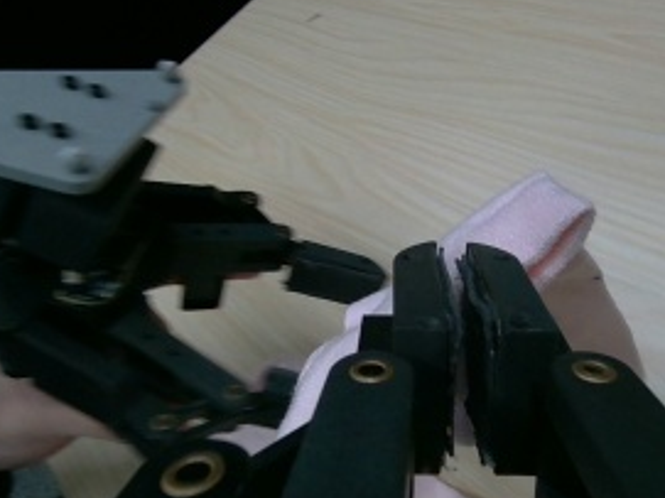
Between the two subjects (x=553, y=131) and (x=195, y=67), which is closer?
(x=553, y=131)

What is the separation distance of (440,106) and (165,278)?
231 millimetres

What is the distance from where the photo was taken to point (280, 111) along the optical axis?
1.435 ft

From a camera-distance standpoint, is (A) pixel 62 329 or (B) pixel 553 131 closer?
(A) pixel 62 329

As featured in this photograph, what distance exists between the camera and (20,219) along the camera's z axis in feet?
0.511

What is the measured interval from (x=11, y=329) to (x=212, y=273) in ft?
0.231

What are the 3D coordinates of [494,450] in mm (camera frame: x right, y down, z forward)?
(23, 29, 73)

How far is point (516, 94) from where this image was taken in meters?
0.336

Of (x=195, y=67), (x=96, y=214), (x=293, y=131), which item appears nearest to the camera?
(x=96, y=214)

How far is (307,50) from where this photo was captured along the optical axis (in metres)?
0.471

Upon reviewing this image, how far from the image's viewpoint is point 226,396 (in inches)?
6.63

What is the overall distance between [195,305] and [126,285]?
0.045m

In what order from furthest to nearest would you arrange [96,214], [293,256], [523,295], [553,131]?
[553,131] → [293,256] → [96,214] → [523,295]

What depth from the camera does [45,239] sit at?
0.525 ft

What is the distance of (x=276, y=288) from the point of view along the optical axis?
33.6 cm

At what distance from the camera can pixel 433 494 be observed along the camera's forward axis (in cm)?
22.8

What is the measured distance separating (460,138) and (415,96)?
0.059 meters

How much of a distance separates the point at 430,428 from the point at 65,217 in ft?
0.415

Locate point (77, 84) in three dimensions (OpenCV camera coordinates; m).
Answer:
(-0.071, -0.046, 0.161)

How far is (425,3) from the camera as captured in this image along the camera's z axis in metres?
0.435

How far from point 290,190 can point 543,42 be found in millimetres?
202

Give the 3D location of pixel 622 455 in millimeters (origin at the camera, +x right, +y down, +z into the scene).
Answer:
(29, 21, 50)

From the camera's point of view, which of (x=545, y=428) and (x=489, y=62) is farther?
(x=489, y=62)
